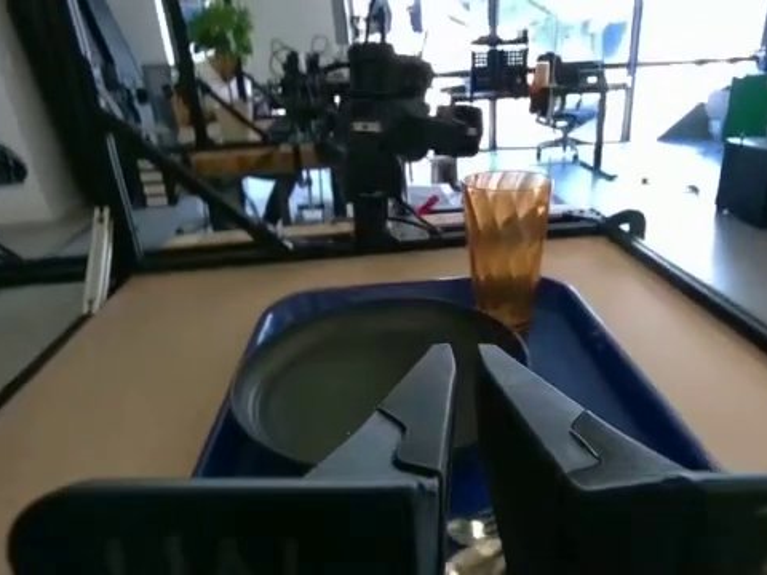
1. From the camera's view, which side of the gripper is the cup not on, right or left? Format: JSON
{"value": "left"}
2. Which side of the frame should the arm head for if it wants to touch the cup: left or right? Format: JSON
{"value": "right"}
